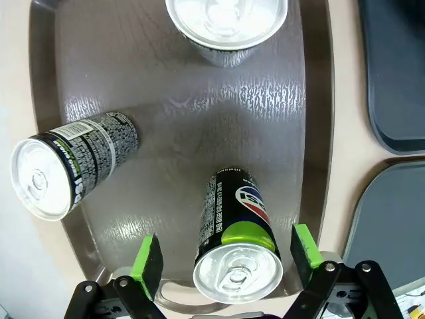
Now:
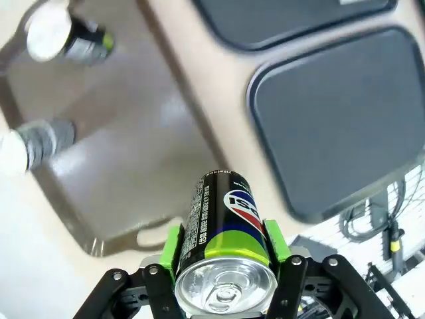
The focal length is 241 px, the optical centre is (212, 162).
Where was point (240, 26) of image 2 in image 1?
[389, 113]
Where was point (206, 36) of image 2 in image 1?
[356, 106]
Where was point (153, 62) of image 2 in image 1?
[288, 107]
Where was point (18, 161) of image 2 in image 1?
[50, 198]
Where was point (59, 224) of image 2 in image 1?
[61, 233]
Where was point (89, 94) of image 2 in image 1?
[179, 105]
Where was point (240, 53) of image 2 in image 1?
[376, 141]
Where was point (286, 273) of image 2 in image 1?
on the gripper
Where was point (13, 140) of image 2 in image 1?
[49, 162]
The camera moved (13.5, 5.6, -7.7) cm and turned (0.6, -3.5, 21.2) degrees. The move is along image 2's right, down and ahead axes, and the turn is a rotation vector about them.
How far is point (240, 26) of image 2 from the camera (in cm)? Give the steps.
Match in image 1: (389, 113)
Lens distortion: too large to triangulate
Depth ≈ 27.4 cm
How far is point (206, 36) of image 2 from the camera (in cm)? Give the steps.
Match in image 1: (356, 106)
Lens distortion: too large to triangulate
Depth ≈ 27.9 cm
